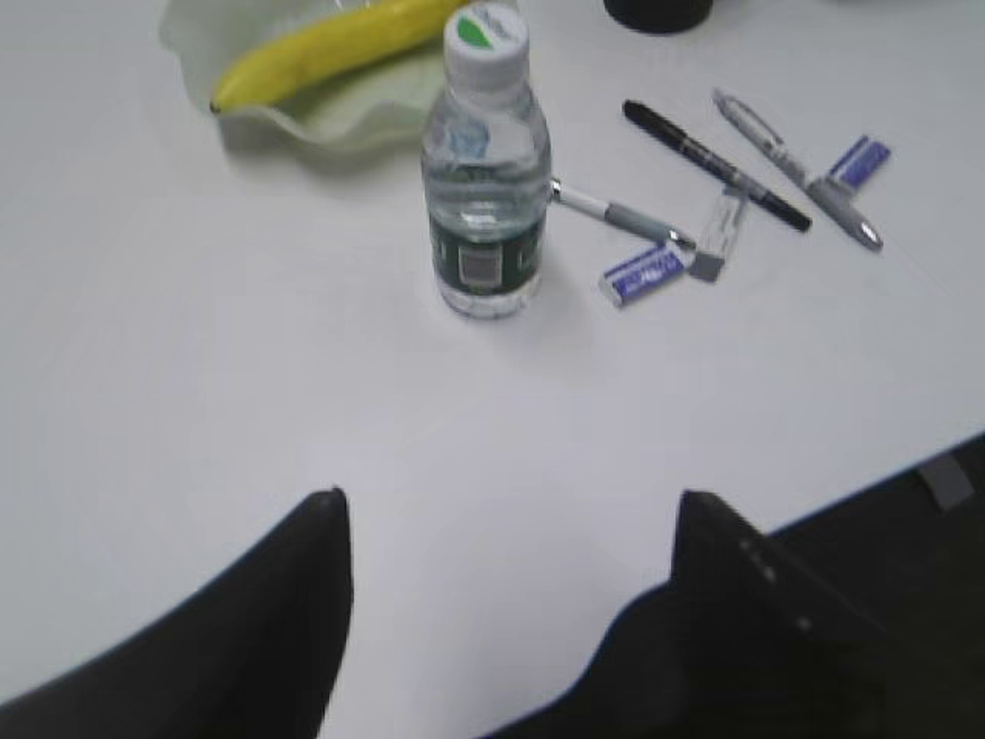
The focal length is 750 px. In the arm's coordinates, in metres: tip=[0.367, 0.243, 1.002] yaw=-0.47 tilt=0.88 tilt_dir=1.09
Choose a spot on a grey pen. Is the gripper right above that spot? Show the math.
Grey pen: pixel (822, 191)
Spot straight below the gripper: (495, 693)
Offset right in the image ≈ 0.189 m
Offset up in the image ≈ 0.268 m
Image right, in the arm's axes = (cos(yaw), sin(yaw)) = (cos(-0.47), sin(-0.47)) = (0.892, -0.453)
Image up, in the arm's axes = (-sin(yaw), cos(yaw)) = (0.453, 0.892)
Move = offset right × image right + offset up × image up = 0.189 × (0.892, -0.453) + 0.268 × (0.453, 0.892) = (0.290, 0.153) m
Goal = tip + move = (0.367, 0.243) + (0.290, 0.153) = (0.657, 0.396) m
Length of the move = √(0.290² + 0.153²) = 0.328 m
Lined up (within 0.02 m)? 0.328 ≥ 0.02, so no
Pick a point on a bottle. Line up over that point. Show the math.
Bottle: pixel (487, 142)
Spot straight below the gripper: (495, 693)
Offset right in the image ≈ -0.006 m
Offset up in the image ≈ 0.191 m
Image right, in the arm's axes = (cos(yaw), sin(yaw)) = (cos(-0.47), sin(-0.47)) = (0.892, -0.453)
Image up, in the arm's axes = (-sin(yaw), cos(yaw)) = (0.453, 0.892)
Move = offset right × image right + offset up × image up = -0.006 × (0.892, -0.453) + 0.191 × (0.453, 0.892) = (0.081, 0.173) m
Goal = tip + move = (0.367, 0.243) + (0.081, 0.173) = (0.448, 0.416) m
Length of the move = √(0.081² + 0.173²) = 0.191 m
Already lined up (within 0.02 m)? 0.191 ≥ 0.02, so no
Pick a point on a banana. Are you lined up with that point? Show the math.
Banana: pixel (343, 42)
Spot straight below the gripper: (495, 693)
Offset right in the image ≈ -0.097 m
Offset up in the image ≈ 0.363 m
Image right, in the arm's axes = (cos(yaw), sin(yaw)) = (cos(-0.47), sin(-0.47)) = (0.892, -0.453)
Image up, in the arm's axes = (-sin(yaw), cos(yaw)) = (0.453, 0.892)
Move = offset right × image right + offset up × image up = -0.097 × (0.892, -0.453) + 0.363 × (0.453, 0.892) = (0.078, 0.368) m
Goal = tip + move = (0.367, 0.243) + (0.078, 0.368) = (0.445, 0.611) m
Length of the move = √(0.078² + 0.368²) = 0.376 m
Lined up (within 0.02 m)? 0.376 ≥ 0.02, so no
